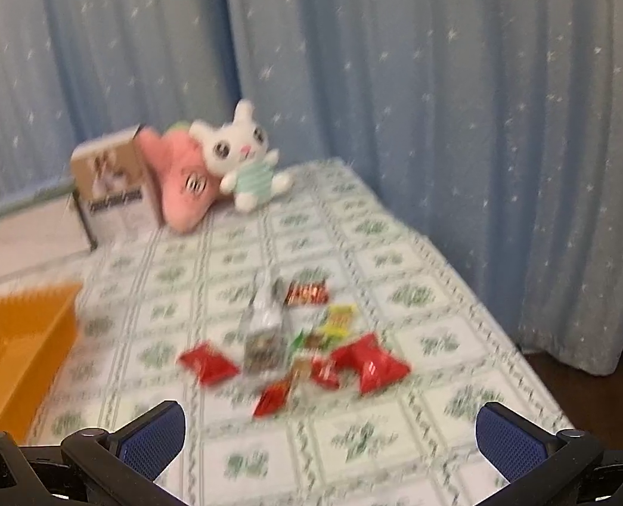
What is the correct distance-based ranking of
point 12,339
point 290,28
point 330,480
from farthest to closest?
point 290,28 > point 12,339 > point 330,480

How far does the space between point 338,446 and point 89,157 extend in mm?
656

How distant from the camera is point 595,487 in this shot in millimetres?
68

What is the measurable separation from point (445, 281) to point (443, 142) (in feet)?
1.86

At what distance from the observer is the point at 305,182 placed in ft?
2.86

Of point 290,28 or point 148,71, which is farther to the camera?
point 148,71

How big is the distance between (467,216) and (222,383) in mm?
802

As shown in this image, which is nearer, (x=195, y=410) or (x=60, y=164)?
(x=195, y=410)

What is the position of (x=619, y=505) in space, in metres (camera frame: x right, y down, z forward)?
(0.049, 0.039, 0.050)

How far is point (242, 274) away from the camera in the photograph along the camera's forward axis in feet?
1.99

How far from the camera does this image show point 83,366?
0.49 m

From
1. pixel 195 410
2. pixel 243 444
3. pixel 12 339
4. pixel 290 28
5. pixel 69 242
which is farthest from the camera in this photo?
pixel 290 28

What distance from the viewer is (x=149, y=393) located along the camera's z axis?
0.43 metres

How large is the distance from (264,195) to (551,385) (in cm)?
106.8

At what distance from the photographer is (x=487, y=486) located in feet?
0.92

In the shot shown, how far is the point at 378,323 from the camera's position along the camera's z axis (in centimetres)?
47.2

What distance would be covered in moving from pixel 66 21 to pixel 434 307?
1082 millimetres

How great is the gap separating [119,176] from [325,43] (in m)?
0.50

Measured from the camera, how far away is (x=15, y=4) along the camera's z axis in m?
0.82

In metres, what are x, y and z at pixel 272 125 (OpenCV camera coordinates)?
(-0.084, -0.276, 0.937)

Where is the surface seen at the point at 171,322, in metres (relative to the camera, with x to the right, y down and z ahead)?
(-0.177, 0.085, 0.537)

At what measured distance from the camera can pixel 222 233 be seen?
73.2 centimetres

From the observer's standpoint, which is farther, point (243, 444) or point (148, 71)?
point (148, 71)
